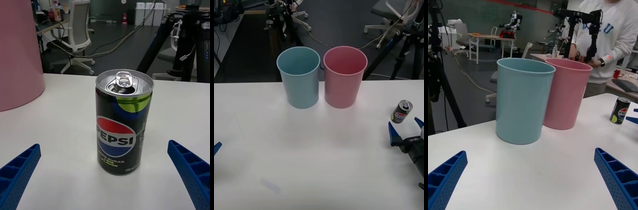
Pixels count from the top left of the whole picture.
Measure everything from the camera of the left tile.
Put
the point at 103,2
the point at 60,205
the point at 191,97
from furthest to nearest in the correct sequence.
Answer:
the point at 103,2 → the point at 191,97 → the point at 60,205

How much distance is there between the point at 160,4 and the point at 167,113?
631.0 cm

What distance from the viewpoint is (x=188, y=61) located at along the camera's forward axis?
61.0 centimetres

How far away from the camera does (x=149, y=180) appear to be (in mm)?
186

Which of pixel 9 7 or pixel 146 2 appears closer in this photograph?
pixel 9 7

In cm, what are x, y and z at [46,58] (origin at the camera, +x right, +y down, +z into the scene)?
(-103.2, -82.7, 296.6)

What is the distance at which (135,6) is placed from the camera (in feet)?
19.269

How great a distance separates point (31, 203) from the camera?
165 mm

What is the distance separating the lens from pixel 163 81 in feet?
1.268

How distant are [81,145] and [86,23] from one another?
2442mm

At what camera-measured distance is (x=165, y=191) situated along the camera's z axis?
6.94 inches

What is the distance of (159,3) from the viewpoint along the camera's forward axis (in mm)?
5394

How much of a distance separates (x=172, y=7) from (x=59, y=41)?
4511mm

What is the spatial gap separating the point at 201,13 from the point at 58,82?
46.5 centimetres

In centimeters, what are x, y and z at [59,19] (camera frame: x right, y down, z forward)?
(-50.5, -95.0, 186.4)

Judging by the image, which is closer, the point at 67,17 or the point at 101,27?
the point at 67,17

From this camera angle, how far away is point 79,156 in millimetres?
212
